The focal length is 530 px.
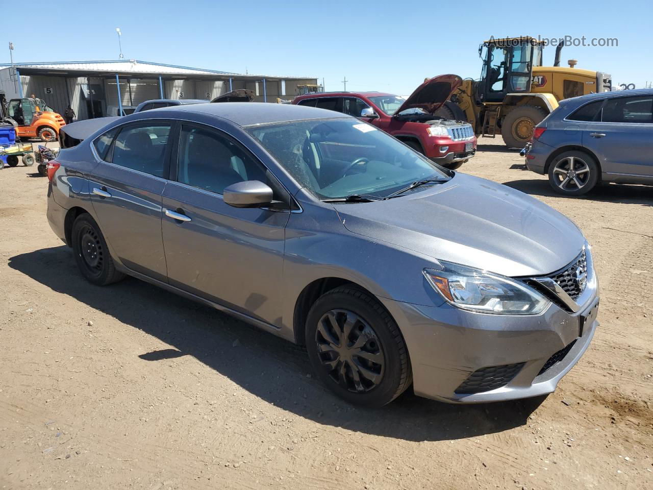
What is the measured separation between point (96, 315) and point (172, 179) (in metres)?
1.42

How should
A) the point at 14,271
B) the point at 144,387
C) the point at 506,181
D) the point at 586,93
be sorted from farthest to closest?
the point at 586,93
the point at 506,181
the point at 14,271
the point at 144,387

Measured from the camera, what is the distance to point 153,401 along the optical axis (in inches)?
129

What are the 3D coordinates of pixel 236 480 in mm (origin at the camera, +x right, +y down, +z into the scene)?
(-443, 1157, 2621)

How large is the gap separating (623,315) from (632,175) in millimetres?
5200

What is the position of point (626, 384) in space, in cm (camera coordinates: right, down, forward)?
(189, 88, 336)

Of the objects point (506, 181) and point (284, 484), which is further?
point (506, 181)

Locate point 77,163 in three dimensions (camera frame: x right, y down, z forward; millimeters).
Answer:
(-2318, -757, 4961)

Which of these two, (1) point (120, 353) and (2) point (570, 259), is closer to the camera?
(2) point (570, 259)

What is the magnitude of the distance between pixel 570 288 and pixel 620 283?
2569mm

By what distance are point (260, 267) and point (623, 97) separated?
786 cm

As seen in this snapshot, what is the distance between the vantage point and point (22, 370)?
3.66 meters

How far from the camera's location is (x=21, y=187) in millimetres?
11695

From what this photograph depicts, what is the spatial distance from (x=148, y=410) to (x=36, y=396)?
0.78 metres

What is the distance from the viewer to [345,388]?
3168 mm

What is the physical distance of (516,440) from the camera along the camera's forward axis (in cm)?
287

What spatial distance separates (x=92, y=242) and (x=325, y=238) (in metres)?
2.85

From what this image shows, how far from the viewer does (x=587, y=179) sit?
29.8 ft

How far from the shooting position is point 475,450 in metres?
2.80

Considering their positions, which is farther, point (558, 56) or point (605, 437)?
point (558, 56)

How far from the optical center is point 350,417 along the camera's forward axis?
310 centimetres

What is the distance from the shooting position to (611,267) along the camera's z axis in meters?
5.50

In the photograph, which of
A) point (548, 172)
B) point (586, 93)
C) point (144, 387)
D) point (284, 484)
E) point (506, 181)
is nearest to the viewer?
point (284, 484)
